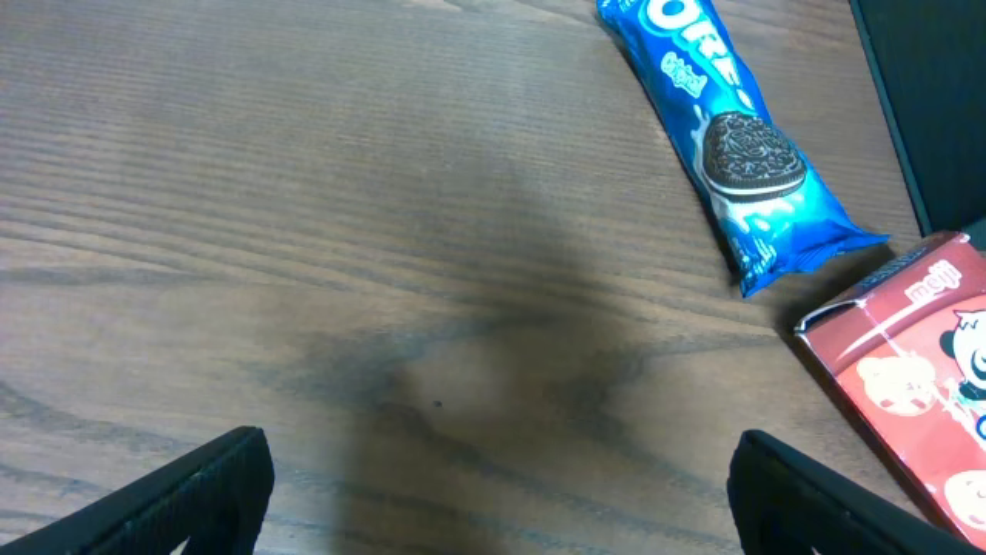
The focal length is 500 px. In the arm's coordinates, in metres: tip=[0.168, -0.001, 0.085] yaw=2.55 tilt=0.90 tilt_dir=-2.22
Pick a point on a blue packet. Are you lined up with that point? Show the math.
Blue packet: at (781, 218)
Spot straight below the gripper: (475, 483)
Offset right in the picture ~ 0.118 m
Offset up in the picture ~ 0.096 m
Picture right, in the arm's axes = (cos(yaw), sin(yaw)) = (cos(2.55), sin(2.55)) = (-0.830, 0.558)
Picture up, in the arm's axes = (-sin(yaw), cos(yaw)) = (-0.558, -0.830)
Move = offset right * picture right + offset up * picture up = 0.118 * (-0.830, 0.558) + 0.096 * (-0.558, -0.830) = (-0.152, -0.014) m
Goal = tip + move = (0.168, -0.001) + (-0.152, -0.014) = (0.016, -0.015) m
Length of the move = sqrt((-0.152)**2 + (-0.014)**2) = 0.153 m
Lined up (within 0.02 m)? 0.153 >= 0.02, so no
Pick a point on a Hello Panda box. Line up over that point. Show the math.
Hello Panda box: at (895, 338)
Spot straight below the gripper: (475, 483)
Offset right in the picture ~ 0.147 m
Offset up in the picture ~ 0.045 m
Picture right, in the arm's axes = (cos(yaw), sin(yaw)) = (cos(2.55), sin(2.55)) = (-0.830, 0.558)
Picture up, in the arm's axes = (-sin(yaw), cos(yaw)) = (-0.558, -0.830)
Move = offset right * picture right + offset up * picture up = 0.147 * (-0.830, 0.558) + 0.045 * (-0.558, -0.830) = (-0.147, 0.045) m
Goal = tip + move = (0.168, -0.001) + (-0.147, 0.045) = (0.021, 0.044) m
Length of the move = sqrt((-0.147)**2 + 0.045**2) = 0.154 m
Lined up before moving (within 0.02 m)? 0.154 >= 0.02, so no
